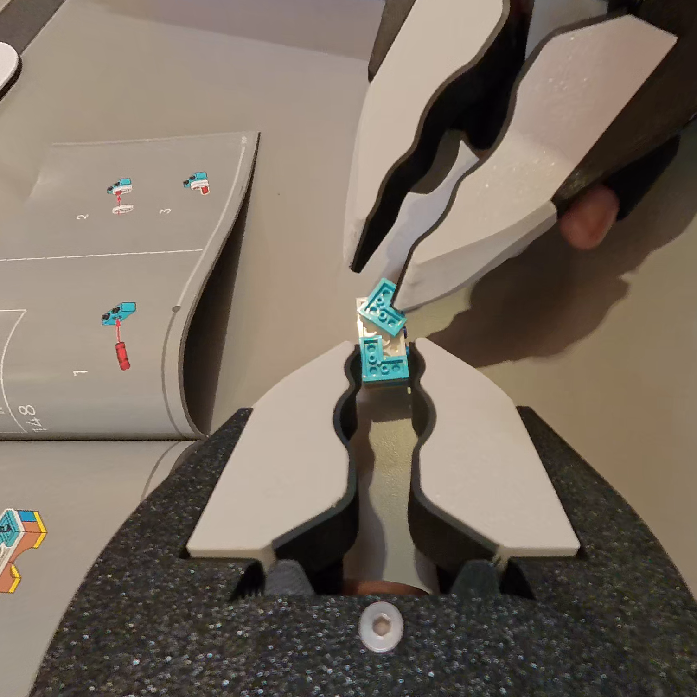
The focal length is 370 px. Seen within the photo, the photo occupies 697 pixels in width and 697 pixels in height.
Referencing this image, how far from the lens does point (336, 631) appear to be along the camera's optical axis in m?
0.05

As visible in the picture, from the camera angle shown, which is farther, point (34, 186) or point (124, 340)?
point (34, 186)

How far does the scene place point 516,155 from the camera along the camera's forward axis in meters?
0.10

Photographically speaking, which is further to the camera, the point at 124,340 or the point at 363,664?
the point at 124,340

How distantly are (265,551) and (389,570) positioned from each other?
3.47 inches

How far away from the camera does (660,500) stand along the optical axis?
0.400ft

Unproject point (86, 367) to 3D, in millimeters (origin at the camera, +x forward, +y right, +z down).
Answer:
(153, -97, 8)

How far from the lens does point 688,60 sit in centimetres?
8.1

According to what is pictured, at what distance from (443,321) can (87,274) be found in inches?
6.27

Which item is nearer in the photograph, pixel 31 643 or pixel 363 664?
pixel 363 664

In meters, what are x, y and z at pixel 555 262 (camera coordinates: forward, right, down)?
(0.165, 0.096, -0.040)

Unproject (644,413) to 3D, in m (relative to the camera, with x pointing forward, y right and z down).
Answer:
(0.134, 0.117, 0.026)

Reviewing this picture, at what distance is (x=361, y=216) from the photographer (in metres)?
0.12

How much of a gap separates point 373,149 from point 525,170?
47 mm

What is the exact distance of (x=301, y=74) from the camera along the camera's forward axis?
0.24 metres

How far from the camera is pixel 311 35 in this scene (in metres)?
0.26

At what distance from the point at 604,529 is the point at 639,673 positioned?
0.02 meters

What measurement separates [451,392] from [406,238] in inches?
4.32

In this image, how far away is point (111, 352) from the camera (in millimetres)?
152

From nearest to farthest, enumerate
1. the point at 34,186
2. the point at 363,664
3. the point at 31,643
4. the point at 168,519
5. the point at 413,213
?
the point at 363,664 → the point at 168,519 → the point at 31,643 → the point at 413,213 → the point at 34,186

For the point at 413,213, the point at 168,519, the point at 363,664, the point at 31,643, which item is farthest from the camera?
the point at 413,213

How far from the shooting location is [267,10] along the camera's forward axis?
275 millimetres

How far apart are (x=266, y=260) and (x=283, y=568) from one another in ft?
0.52
